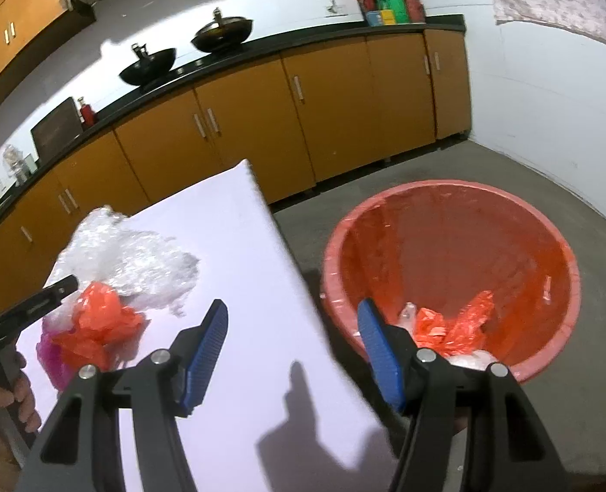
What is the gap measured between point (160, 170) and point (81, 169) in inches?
15.52

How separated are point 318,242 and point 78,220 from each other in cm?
115.3

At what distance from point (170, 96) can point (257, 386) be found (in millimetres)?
1073

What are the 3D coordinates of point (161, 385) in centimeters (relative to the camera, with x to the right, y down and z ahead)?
(-4.0, 4.1, 6.0)

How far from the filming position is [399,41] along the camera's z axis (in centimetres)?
95.4

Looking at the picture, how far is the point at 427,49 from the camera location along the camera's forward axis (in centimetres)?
100.4

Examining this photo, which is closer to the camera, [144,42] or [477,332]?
[477,332]

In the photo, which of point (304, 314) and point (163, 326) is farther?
point (163, 326)

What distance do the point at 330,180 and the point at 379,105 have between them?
487mm

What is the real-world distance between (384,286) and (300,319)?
19.6cm

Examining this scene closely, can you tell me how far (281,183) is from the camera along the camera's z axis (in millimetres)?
1222

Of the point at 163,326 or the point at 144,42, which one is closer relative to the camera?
the point at 163,326

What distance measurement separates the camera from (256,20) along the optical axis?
44.73 inches

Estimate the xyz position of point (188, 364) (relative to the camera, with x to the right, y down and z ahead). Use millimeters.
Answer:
(-36, 38, 72)

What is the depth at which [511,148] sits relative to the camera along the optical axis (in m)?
1.14

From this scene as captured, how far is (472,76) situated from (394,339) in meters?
1.81

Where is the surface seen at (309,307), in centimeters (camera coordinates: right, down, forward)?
(0.5, 5.1, 21.8)

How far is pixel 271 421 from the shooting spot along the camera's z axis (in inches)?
6.11

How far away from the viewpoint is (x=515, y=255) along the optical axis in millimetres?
270

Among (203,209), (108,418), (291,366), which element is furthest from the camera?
(203,209)

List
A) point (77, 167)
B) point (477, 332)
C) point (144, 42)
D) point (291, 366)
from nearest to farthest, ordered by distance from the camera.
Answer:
point (291, 366) → point (477, 332) → point (77, 167) → point (144, 42)

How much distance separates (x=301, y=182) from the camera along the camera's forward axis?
1254mm

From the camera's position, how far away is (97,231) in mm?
242
